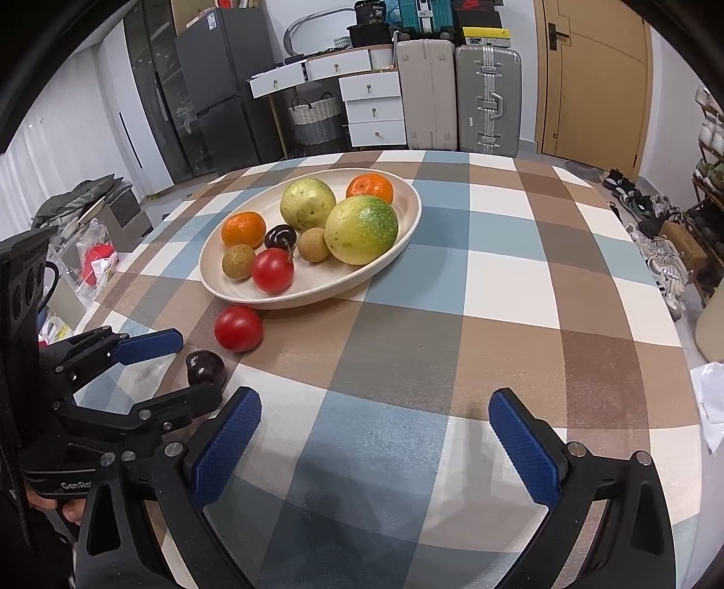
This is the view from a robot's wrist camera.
The surface at (x=402, y=313) is at a depth of nineteen centimetres.
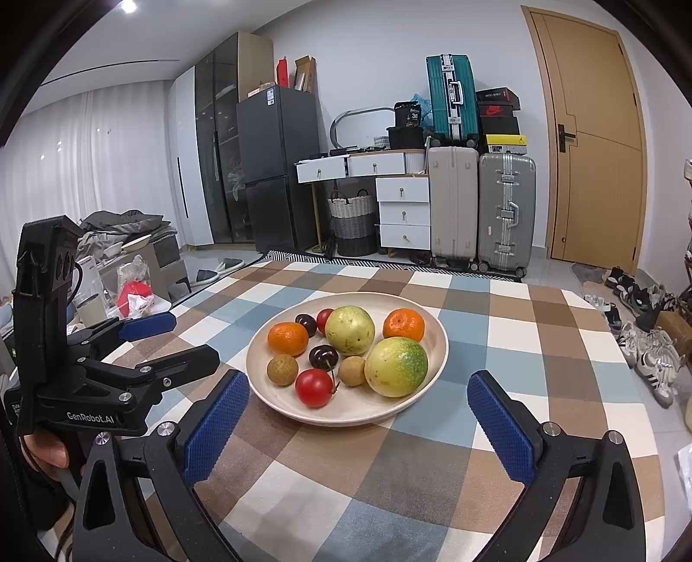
The surface at (x=354, y=324) is at a depth of twenty-seven centimetres.
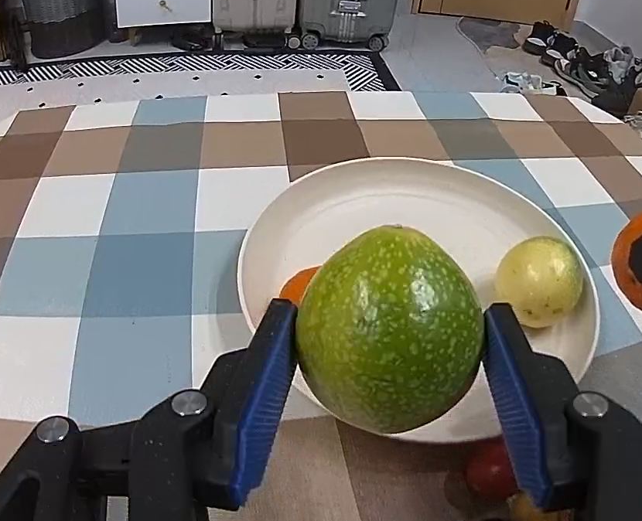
The surface at (x=471, y=35) is at a depth of two hundred eight centimetres.
